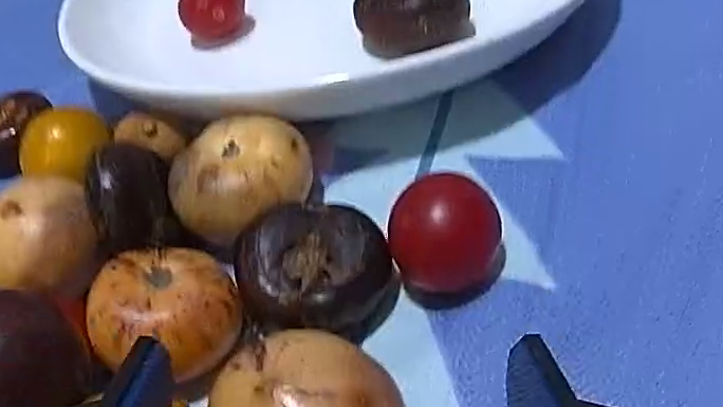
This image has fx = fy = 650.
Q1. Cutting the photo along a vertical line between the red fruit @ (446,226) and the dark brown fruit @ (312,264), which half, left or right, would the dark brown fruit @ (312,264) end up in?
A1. left

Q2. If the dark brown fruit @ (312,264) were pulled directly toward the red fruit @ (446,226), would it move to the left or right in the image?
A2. right

